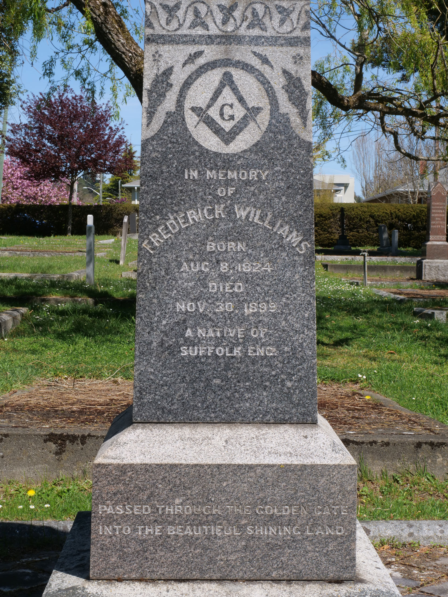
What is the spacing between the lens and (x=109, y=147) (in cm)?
3089

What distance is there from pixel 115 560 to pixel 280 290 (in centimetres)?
131

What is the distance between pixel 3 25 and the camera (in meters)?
8.49

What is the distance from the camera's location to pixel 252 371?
97.8 inches

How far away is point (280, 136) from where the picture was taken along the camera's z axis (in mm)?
2500

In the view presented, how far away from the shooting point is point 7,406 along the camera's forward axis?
14.4 feet

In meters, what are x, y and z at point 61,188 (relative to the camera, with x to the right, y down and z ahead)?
(-13.06, -8.87, 45.41)

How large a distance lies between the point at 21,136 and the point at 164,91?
30497mm

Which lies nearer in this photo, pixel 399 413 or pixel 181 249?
pixel 181 249

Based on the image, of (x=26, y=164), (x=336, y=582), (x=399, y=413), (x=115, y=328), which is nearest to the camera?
(x=336, y=582)

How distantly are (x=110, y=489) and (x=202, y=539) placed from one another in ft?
1.40

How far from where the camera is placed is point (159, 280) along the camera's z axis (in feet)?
8.14

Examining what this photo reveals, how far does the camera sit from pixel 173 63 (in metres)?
2.48

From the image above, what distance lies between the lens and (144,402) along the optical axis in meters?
2.47

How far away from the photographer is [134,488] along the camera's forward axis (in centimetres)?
227

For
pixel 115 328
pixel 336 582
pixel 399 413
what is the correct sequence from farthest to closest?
pixel 115 328
pixel 399 413
pixel 336 582

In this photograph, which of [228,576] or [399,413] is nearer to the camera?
[228,576]

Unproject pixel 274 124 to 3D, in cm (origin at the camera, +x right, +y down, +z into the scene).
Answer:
(22, -77, 250)

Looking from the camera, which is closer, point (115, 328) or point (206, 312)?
point (206, 312)

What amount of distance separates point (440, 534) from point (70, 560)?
1956mm

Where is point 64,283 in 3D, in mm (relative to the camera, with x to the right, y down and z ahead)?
(-2928, -280, 10367)

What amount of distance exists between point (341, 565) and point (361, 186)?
51.4 meters

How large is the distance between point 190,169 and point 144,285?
556mm
